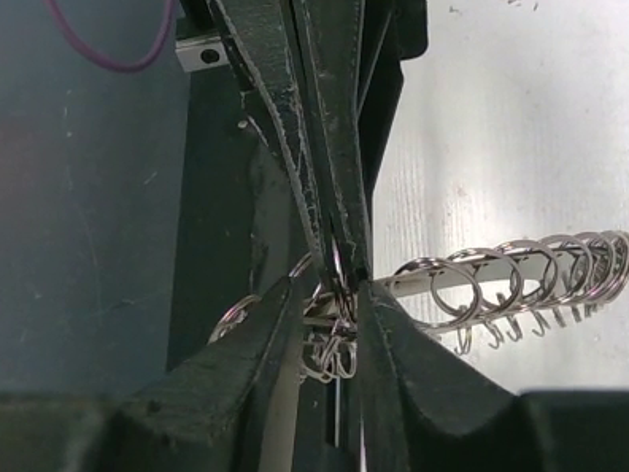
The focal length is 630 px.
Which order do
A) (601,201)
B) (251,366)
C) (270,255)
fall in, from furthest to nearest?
(270,255) > (601,201) > (251,366)

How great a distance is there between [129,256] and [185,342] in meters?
0.093

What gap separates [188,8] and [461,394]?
153 millimetres

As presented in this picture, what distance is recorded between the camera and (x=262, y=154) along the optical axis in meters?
0.484

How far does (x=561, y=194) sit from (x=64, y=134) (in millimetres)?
442

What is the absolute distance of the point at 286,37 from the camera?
5.48 inches

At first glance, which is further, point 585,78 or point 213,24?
point 585,78

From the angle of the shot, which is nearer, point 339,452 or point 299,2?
point 299,2

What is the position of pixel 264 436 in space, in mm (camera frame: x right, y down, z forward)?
(-5, 21, 66)

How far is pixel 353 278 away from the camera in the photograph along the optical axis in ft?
0.488

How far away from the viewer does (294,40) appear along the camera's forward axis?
0.460 ft

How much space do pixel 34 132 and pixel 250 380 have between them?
1.944 feet

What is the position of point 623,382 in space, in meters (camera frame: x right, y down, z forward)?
(0.173, 0.082, 0.344)

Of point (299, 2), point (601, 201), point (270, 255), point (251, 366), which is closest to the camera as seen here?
point (251, 366)

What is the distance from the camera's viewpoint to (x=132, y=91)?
0.562 metres

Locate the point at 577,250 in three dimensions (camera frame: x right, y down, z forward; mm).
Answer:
(76, 4, 178)

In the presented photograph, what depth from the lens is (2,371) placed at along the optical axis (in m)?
0.556

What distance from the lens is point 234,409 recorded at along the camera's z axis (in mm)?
73

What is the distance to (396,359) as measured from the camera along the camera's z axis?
9.4cm

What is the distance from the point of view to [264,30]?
139 mm

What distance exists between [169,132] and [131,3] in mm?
151

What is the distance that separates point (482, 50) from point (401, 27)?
26.5 cm

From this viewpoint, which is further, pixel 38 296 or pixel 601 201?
pixel 38 296
